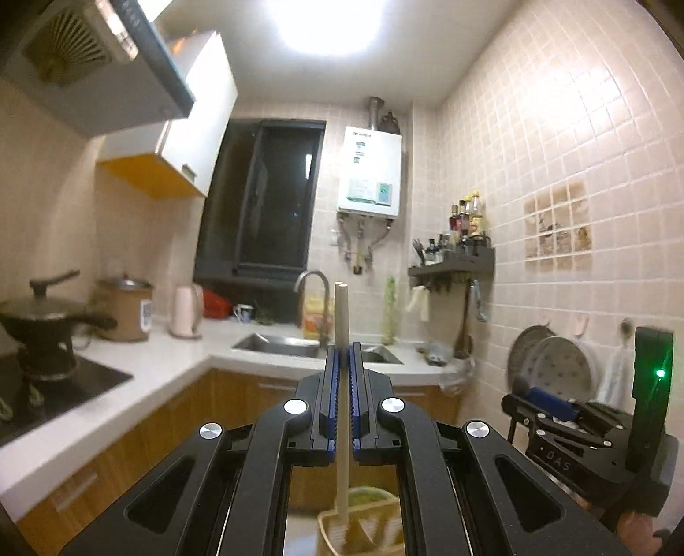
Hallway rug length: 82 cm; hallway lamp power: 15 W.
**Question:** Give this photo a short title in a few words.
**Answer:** Robot gripper in a tiled kitchen

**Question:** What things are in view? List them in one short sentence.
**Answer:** In view are a black gripper, a thin stick, a tan basket, a sink with a faucet, a stove with a pan, a range hood, a white water heater, a window and a shelf of bottles.

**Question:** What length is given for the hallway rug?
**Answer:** The hallway rug's length is given as 82 cm.

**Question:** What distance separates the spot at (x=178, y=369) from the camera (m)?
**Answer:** about 0.68 m

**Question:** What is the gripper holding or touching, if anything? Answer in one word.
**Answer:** Stick

